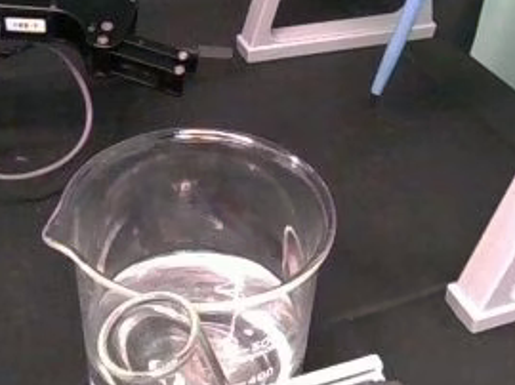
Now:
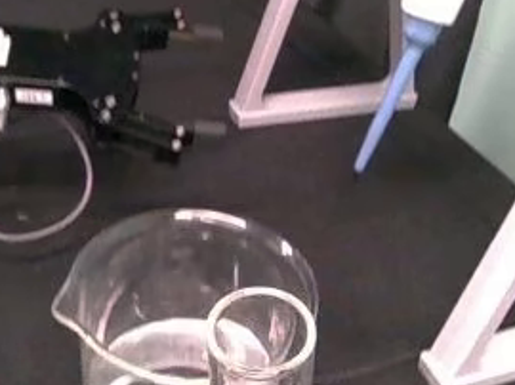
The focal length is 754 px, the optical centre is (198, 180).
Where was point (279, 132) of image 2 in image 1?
[289, 65]
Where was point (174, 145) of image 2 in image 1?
[176, 71]
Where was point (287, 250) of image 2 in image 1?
[298, 167]
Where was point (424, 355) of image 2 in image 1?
[451, 287]
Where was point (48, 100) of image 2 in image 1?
[41, 28]
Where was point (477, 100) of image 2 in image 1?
[497, 36]
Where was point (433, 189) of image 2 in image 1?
[456, 118]
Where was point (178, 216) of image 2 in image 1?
[178, 135]
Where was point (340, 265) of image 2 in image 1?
[358, 199]
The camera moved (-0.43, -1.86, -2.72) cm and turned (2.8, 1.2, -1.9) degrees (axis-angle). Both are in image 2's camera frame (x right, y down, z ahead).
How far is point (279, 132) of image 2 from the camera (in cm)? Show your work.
Match in image 1: (289, 65)
Lens distortion: small
Corrected for the turn = (289, 65) rotated by (-2.8, -1.2, 1.9) degrees = (276, 105)
Shift in y = 105 - 132 = -27 px
Pixels from centre = 105 - 180 = -75 px
Depth = (focal length * move down - pixels from centre * move ahead) / shift = (754 * (-1.86) - (-75) * (-2.72)) / (-27) = (-1402.44 - 204) / (-27) = -1606.44 / (-27) = 59.5 cm
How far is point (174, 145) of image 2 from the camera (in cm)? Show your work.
Match in image 1: (176, 71)
Lens distortion: small
Corrected for the turn = (176, 71) rotated by (-2.8, -1.2, 1.9) degrees = (163, 107)
Shift in y = 107 - 145 = -38 px
Pixels from centre = 107 - 180 = -73 px
Depth = (focal length * move down - pixels from centre * move ahead) / shift = (754 * (-1.86) - (-73) * (-2.72)) / (-38) = (-1402.44 - 198.56) / (-38) = -1601 / (-38) = 42.1 cm
